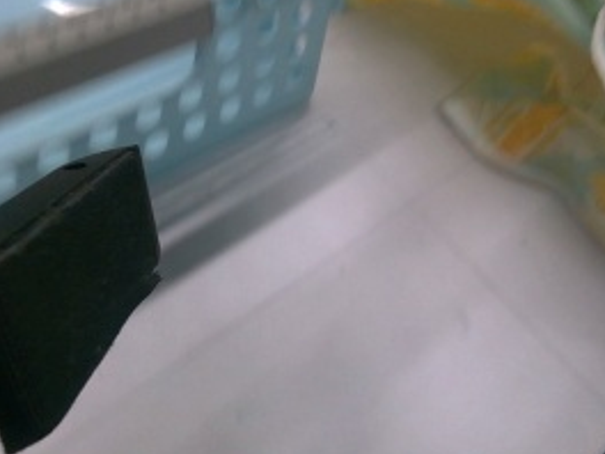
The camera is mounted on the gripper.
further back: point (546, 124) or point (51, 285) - Point (546, 124)
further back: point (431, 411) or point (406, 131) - Point (406, 131)
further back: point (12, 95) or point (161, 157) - Point (161, 157)
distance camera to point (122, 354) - 16.5 cm
